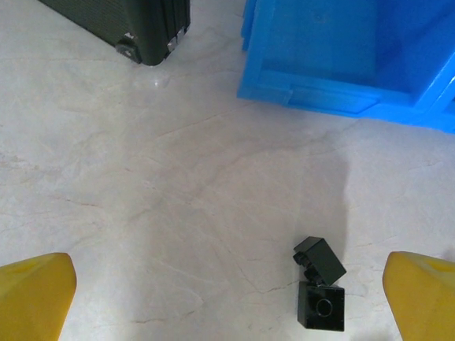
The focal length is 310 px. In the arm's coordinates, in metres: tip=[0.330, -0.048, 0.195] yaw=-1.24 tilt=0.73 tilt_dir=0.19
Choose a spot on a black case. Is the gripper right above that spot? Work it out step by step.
Black case: at (133, 5)
Spot straight below the gripper: (203, 249)
Error right in the picture ≈ -0.050 m
Error up in the picture ≈ 0.150 m
Picture right, in the arm's axes = (cos(yaw), sin(yaw)) = (cos(-1.24), sin(-1.24)) = (0.325, -0.946)
Picture up, in the arm's axes = (-sin(yaw), cos(yaw)) = (0.946, 0.325)
Move = error right × picture right + error up × picture up = -0.050 × (0.325, -0.946) + 0.150 × (0.946, 0.325) = (0.126, 0.096) m
Target = tip + move = (0.330, -0.048) + (0.126, 0.096) = (0.456, 0.048) m
Length of the move = √(0.126² + 0.096²) = 0.158 m
Lined up (within 0.02 m)? 0.158 ≥ 0.02, so no
